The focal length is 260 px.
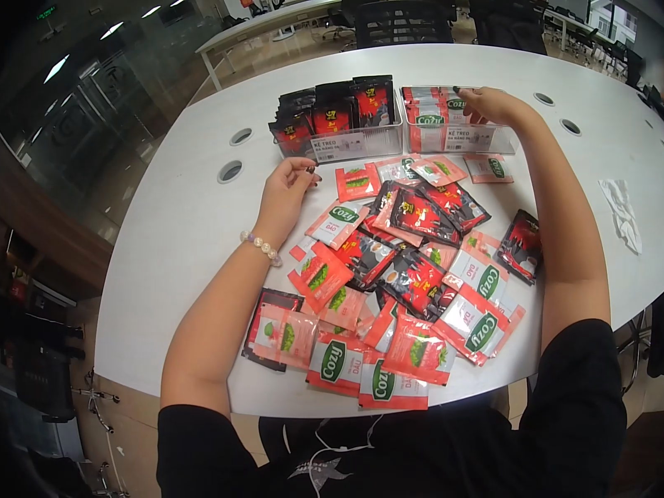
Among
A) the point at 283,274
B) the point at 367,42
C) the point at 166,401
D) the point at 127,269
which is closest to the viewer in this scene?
the point at 166,401

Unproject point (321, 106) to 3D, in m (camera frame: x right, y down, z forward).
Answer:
(-0.019, -0.226, 0.359)

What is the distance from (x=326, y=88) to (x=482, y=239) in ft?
1.120

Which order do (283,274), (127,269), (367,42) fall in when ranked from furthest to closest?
(367,42) > (127,269) > (283,274)

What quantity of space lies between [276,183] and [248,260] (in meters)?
0.106

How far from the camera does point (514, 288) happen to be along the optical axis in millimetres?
251

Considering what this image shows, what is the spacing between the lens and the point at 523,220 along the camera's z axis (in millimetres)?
282

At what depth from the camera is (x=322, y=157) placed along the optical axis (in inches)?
16.01

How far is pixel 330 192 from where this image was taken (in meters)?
0.389

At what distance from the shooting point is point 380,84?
1.206 feet

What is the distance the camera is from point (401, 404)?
23.2 cm

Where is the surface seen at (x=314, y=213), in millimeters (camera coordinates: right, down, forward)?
(-27, -52, 376)

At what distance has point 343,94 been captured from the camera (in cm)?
36.0

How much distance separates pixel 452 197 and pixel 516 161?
167 mm

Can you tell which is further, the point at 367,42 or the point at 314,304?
the point at 367,42

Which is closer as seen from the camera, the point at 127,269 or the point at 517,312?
the point at 517,312

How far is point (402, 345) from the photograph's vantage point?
24.9 centimetres

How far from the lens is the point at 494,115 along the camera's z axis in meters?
0.239

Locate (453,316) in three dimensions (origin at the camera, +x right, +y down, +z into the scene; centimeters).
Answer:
(13.0, 7.3, 24.5)

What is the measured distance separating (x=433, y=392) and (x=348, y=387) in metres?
0.094

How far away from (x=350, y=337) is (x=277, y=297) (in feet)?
0.350

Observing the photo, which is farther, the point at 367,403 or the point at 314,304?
the point at 314,304

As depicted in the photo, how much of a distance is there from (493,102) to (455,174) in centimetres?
13.2
